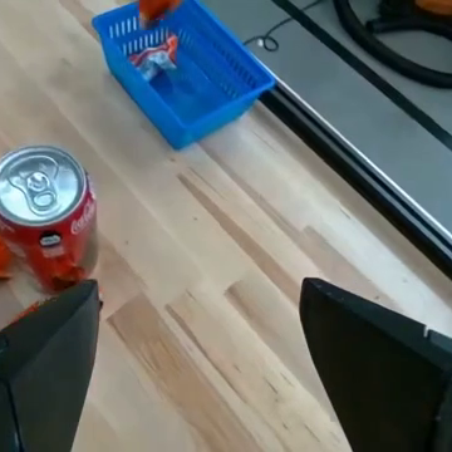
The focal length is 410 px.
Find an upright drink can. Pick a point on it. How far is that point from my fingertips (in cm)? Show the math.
Where the fingertips would meet: pixel (207, 295), depth ≈ 10.9 cm
Upright drink can: pixel (42, 216), depth ≈ 22.7 cm
Ahead = object depth - fingertip depth = 22.7 - 10.9 = 11.8 cm
Right of the fingertips ≈ -8.1 cm
Down from the fingertips ≈ -2.4 cm
Distance = √(ahead² + right² + down²) = √(11.8² + (-8.1)² + (-2.4)²) = 14.5 cm
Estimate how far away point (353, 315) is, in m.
0.082
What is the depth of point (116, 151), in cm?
39.8
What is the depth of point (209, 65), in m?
0.440
